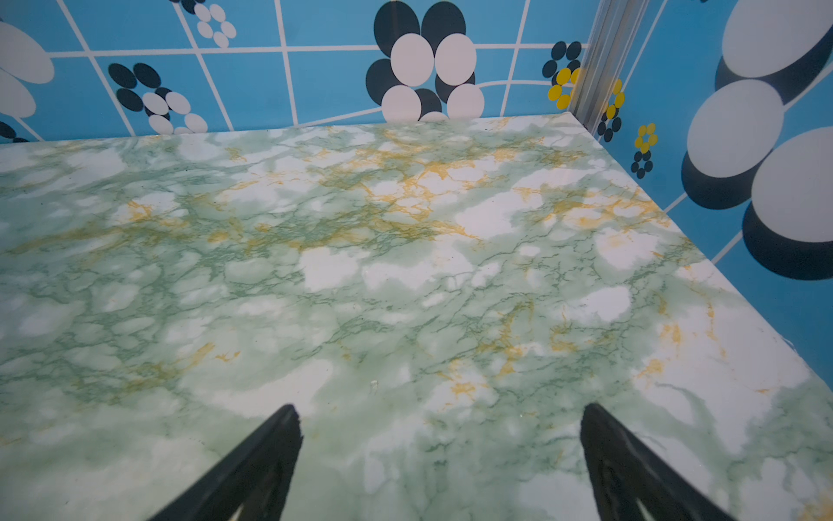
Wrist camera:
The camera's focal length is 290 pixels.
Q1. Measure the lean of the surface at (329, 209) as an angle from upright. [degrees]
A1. 90 degrees.

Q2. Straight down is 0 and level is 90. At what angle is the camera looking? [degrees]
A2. 41 degrees.

